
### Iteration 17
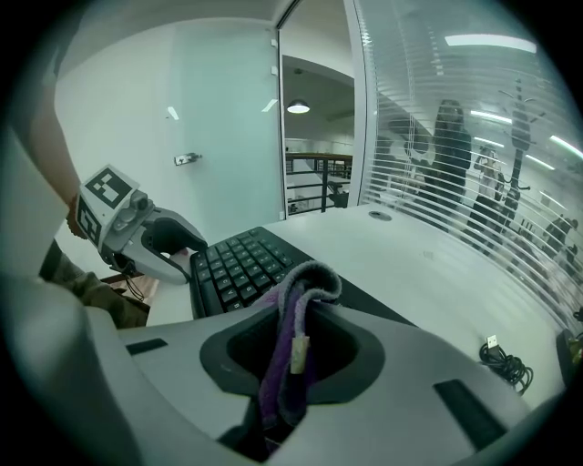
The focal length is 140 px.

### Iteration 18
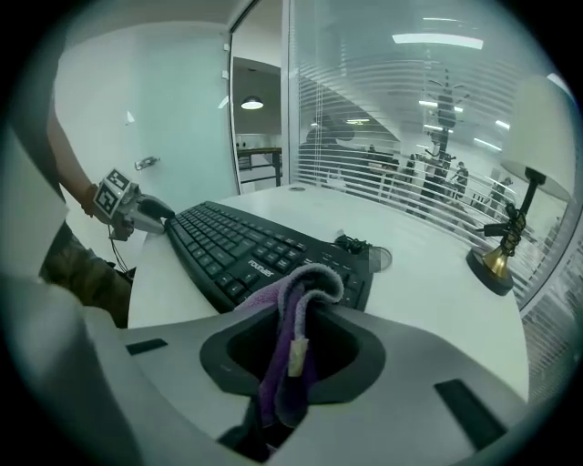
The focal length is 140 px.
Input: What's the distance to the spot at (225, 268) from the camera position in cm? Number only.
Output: 15.4
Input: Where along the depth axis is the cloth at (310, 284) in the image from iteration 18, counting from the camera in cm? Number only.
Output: 10.2
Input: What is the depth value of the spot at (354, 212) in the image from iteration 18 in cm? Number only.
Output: 34.3
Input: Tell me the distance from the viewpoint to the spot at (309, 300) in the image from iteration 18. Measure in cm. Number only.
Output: 9.4
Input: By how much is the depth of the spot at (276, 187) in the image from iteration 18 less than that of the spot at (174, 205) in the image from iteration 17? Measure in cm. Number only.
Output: 37.7
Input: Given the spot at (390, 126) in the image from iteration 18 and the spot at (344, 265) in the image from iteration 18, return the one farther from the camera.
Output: spot at (390, 126) in the image from iteration 18
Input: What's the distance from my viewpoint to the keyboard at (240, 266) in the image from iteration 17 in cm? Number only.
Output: 16.7
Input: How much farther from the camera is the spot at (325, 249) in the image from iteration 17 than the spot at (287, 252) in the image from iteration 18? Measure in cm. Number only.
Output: 5.7
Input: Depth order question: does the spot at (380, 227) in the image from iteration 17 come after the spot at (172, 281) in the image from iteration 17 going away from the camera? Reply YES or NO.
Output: YES
